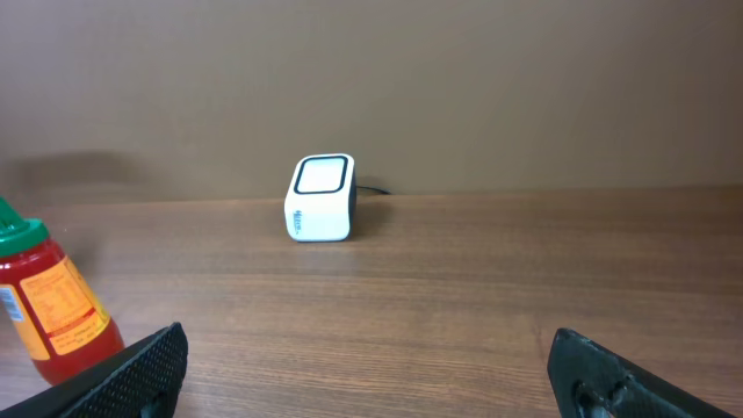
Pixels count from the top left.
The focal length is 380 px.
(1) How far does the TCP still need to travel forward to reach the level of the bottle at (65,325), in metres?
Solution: 0.160 metres
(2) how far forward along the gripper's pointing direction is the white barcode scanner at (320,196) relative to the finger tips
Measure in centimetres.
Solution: 39.7 centimetres
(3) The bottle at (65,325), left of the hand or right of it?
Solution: Left
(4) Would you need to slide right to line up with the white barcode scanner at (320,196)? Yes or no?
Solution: No
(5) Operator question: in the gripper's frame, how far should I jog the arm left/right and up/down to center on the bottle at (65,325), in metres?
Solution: Left by 0.244 metres, down by 0.140 metres
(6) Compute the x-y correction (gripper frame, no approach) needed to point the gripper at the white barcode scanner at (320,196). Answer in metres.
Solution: Left by 0.066 metres, down by 0.127 metres
